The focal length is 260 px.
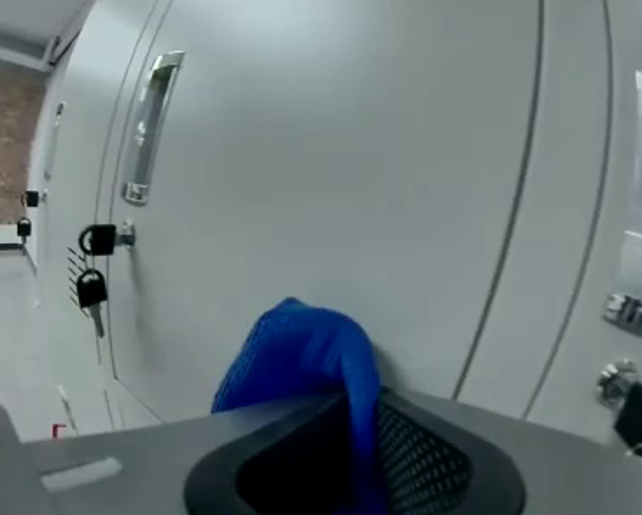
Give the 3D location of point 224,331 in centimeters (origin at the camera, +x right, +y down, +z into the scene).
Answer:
(-5.1, 3.9, 13.7)

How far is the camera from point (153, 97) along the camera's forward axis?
160 mm

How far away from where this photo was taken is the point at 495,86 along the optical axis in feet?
0.24

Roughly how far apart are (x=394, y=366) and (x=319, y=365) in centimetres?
3.2

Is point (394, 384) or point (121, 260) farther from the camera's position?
point (121, 260)

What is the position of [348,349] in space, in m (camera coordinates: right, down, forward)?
(0.011, 0.038, 0.105)

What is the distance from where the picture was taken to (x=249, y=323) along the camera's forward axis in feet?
0.42

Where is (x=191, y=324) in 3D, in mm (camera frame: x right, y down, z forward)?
(-76, 39, 148)

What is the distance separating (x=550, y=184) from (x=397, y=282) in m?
0.07

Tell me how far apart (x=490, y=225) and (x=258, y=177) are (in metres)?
0.10

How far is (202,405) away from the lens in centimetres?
15.3

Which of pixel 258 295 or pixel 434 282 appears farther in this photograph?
pixel 258 295

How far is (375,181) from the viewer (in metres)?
0.10

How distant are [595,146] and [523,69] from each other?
0.129 ft

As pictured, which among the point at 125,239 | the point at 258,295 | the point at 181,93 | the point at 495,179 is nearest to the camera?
the point at 495,179

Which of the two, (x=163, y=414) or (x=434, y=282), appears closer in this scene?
(x=434, y=282)

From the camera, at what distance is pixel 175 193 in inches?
5.81

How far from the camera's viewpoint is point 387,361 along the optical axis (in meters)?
0.10

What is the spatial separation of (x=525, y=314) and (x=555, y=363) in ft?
0.08

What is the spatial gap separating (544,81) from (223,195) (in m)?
0.15

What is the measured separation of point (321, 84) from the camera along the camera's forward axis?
105 mm

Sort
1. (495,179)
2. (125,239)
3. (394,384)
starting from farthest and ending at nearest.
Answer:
(125,239)
(394,384)
(495,179)

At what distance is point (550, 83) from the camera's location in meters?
0.07
